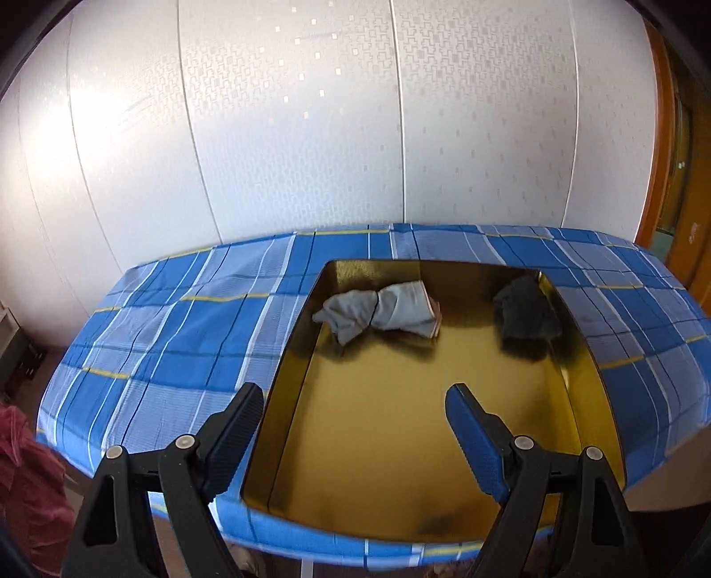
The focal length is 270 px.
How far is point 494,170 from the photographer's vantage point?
397 mm

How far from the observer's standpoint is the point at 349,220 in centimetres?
49.0

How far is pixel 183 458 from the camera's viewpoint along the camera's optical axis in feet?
0.181

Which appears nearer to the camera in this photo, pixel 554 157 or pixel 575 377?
pixel 575 377

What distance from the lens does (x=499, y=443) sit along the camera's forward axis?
0.066 m

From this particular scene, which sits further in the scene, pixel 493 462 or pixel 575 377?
pixel 575 377

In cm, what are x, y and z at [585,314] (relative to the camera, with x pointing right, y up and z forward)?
(28.3, -0.5, 24.4)

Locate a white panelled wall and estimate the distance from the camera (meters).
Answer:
(311, 133), 0.388 meters

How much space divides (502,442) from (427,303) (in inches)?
8.51

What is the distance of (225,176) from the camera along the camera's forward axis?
43.4 centimetres

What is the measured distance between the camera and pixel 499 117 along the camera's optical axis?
33.1cm

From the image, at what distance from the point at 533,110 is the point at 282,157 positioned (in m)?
0.469

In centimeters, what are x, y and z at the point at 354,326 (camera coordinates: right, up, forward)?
(0.1, -1.7, 28.1)

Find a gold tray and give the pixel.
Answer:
(400, 445)

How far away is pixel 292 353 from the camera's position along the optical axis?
0.782ft

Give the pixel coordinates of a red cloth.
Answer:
(26, 480)

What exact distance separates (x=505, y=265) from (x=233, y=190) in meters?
0.477

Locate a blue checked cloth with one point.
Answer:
(169, 337)

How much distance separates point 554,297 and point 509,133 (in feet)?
1.067

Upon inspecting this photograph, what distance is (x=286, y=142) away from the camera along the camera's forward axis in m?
0.398

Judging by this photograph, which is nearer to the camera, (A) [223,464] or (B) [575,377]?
(A) [223,464]
